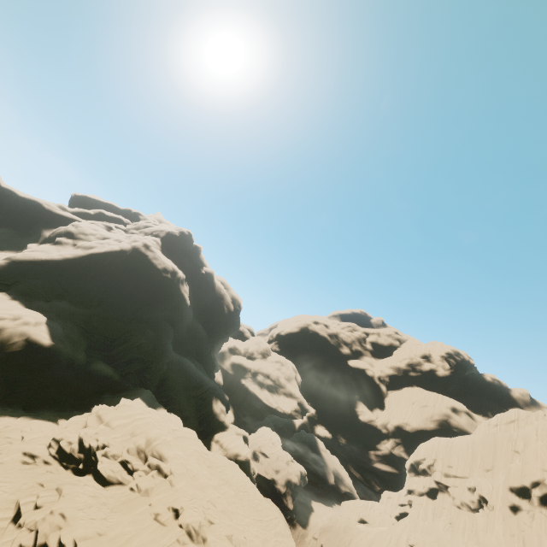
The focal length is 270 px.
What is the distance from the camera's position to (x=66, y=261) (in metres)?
36.2

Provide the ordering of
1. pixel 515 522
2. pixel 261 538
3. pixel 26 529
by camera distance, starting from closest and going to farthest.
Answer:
pixel 26 529
pixel 261 538
pixel 515 522

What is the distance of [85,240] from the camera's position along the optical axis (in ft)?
139

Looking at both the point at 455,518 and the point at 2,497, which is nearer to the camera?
the point at 2,497

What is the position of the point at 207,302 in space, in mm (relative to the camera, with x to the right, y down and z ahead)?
(-15848, 7055, 65438)

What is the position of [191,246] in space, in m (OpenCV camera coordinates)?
(-19.16, -6.32, 64.19)

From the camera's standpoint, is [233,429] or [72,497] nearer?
[72,497]

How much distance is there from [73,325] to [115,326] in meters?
5.50

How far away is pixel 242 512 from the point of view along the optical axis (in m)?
24.2

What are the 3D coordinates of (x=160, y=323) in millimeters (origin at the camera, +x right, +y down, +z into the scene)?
(-18089, 7987, 43688)

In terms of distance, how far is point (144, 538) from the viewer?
14602mm

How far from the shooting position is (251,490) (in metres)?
30.5

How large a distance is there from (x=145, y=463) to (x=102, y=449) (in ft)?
10.6

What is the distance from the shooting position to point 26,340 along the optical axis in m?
25.4

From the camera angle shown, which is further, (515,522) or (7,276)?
(515,522)

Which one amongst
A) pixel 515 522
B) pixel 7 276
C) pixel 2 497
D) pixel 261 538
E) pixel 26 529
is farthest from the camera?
pixel 515 522

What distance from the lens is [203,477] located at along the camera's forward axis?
22969 millimetres

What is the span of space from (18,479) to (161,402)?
2349cm

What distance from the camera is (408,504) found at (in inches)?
2267

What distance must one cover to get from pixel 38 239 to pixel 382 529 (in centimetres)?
7404

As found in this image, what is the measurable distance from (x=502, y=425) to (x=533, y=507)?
24209 millimetres

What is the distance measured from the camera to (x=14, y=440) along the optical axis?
63.8 ft

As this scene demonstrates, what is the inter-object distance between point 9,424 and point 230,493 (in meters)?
18.8
